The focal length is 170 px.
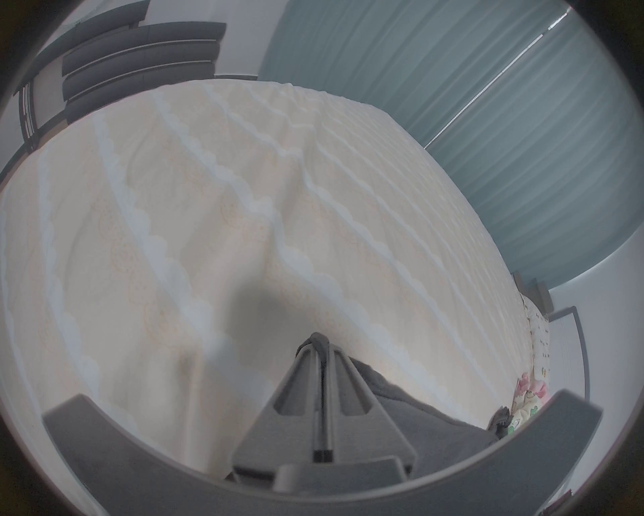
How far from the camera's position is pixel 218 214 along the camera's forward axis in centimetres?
10.7

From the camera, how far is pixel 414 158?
464mm

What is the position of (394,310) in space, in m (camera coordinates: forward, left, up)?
(0.143, -0.065, -0.046)

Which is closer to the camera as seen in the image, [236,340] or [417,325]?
[236,340]

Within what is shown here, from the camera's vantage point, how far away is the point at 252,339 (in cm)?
8.5

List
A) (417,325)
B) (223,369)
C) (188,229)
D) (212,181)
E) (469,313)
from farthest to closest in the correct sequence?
(469,313), (417,325), (212,181), (188,229), (223,369)

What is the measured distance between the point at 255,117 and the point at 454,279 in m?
0.367

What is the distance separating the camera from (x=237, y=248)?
0.336ft

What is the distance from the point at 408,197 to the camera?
10.66 inches

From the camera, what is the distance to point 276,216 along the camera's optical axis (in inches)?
4.97

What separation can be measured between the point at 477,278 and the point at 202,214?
0.471 meters

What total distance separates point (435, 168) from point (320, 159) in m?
0.674

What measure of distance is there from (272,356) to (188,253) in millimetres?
77

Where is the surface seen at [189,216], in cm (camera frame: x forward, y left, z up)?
(9.6, 8.7, 2.7)

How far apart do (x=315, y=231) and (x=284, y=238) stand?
0.028 m

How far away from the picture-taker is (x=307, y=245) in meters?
0.129

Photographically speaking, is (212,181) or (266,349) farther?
(212,181)

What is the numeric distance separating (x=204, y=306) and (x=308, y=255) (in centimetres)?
7.5

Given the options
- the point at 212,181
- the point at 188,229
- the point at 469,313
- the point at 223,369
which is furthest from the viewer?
the point at 469,313

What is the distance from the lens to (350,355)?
106mm

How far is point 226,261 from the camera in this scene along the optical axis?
0.096m

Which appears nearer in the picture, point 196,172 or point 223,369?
point 223,369

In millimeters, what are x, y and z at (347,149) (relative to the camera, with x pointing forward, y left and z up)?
(241, -41, 165)
